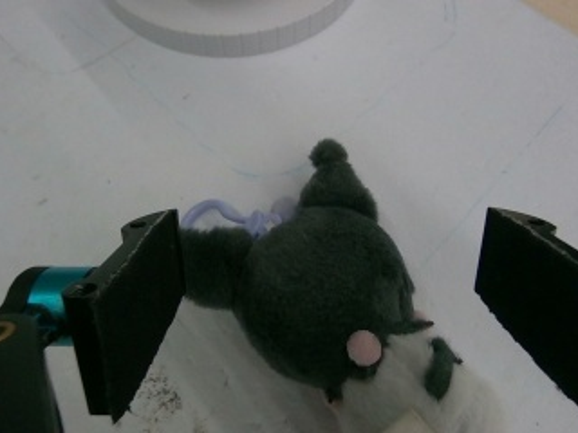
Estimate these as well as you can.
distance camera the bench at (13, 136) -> I'd estimate 7.9 inches.
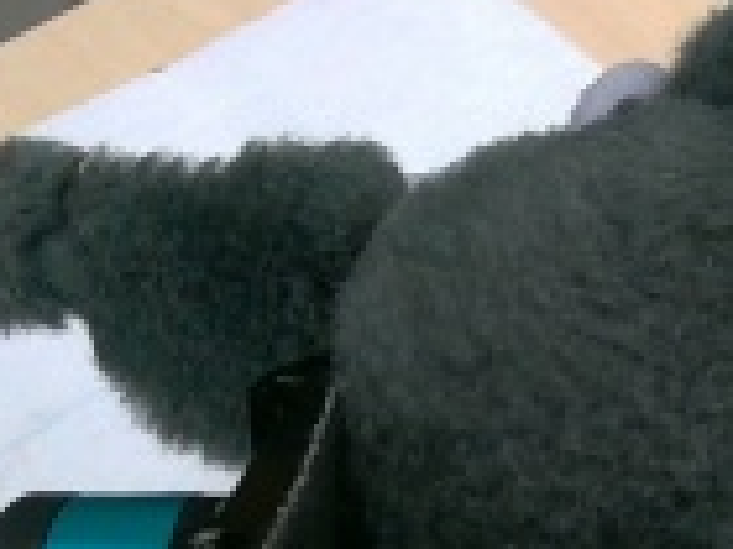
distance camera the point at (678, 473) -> I'd estimate 2.8 inches.
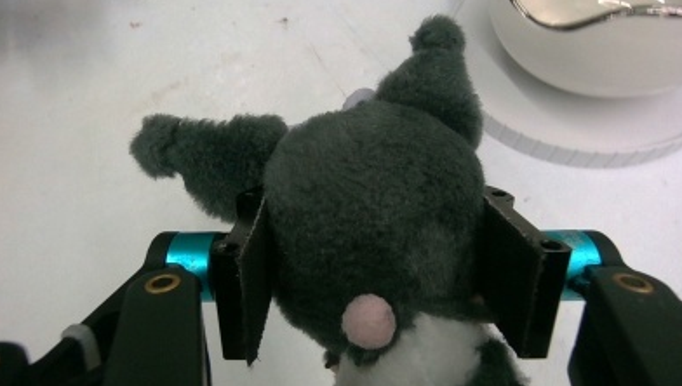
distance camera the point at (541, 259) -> I'd estimate 2.7 inches.
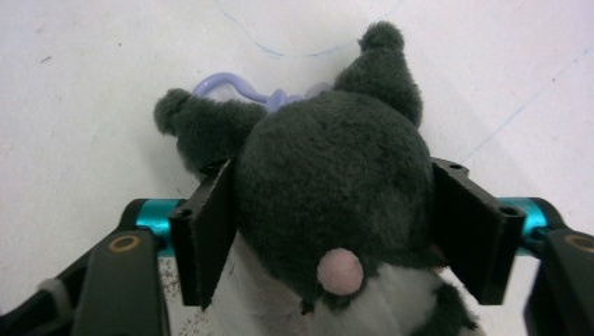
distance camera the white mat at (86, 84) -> I'd estimate 5.1 inches.
